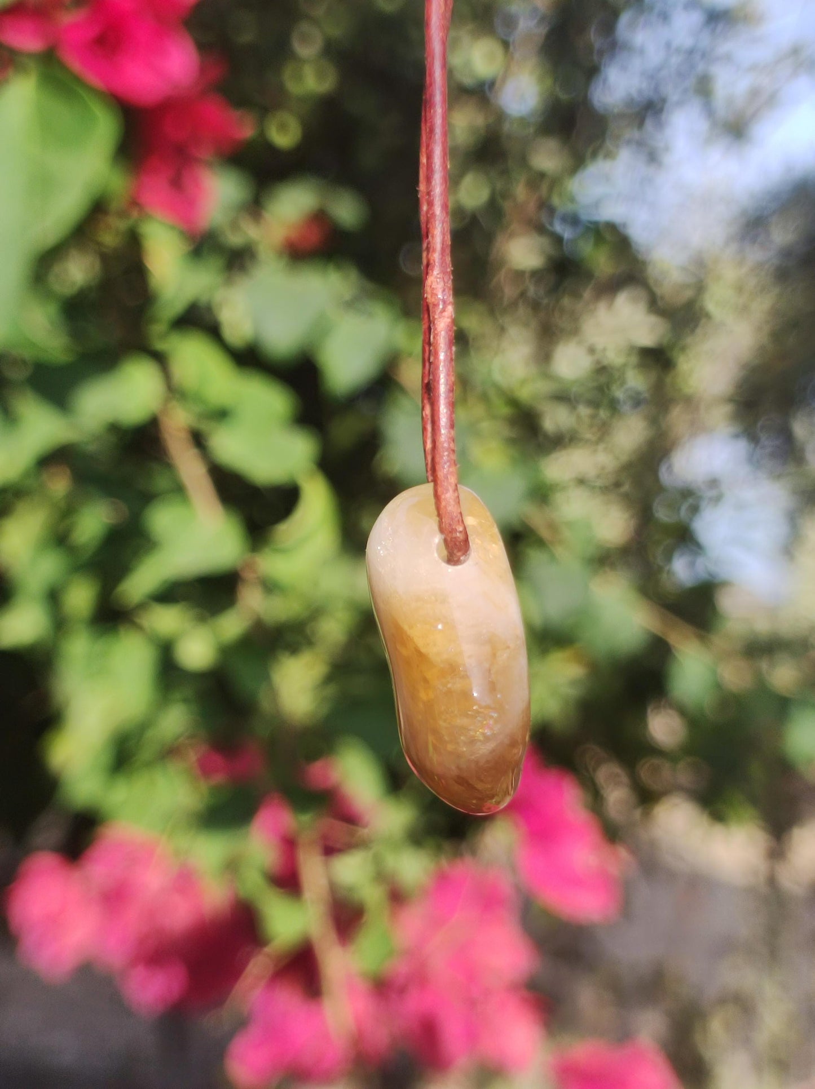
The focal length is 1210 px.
distance camera to the pink blossom cluster at pixel (x=563, y=846) = 33.5 cm
the pink blossom cluster at pixel (x=563, y=846) max extent = 5.0 cm
